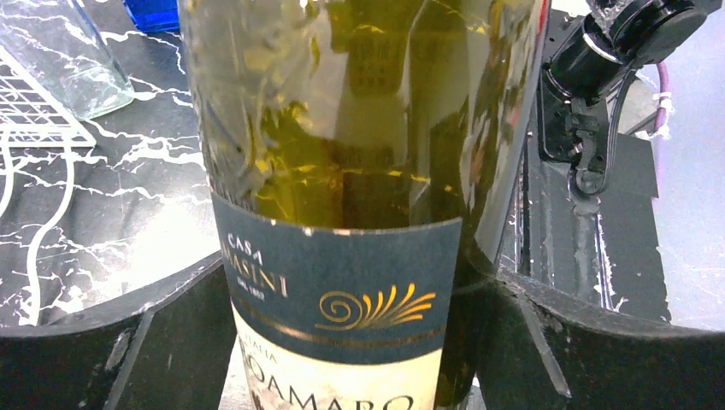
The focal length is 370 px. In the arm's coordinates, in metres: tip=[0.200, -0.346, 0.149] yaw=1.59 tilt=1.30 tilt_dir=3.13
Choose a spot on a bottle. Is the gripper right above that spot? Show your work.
Bottle: pixel (361, 94)
Spot straight below the gripper: (349, 252)
Offset right in the image: about -0.009 m (measured parallel to the ground, though from here the point appears right of the landing spot)
Offset up in the image: about -0.004 m
Image right, in the arm's axes = (cos(yaw), sin(yaw)) = (cos(1.59), sin(1.59)) = (-0.019, 1.000)
Image up, in the arm's axes = (-sin(yaw), cos(yaw)) = (-1.000, -0.019)
Move = offset right * image right + offset up * image up = -0.009 * (-0.019, 1.000) + (-0.004) * (-1.000, -0.019) = (0.004, -0.009) m
New position = tip + move = (0.200, -0.346) + (0.004, -0.009) = (0.204, -0.355) m
Length of the move = sqrt(0.004^2 + (-0.009)^2) = 0.010 m
Lined up (within 0.02 m)? 0.010 < 0.02, so yes
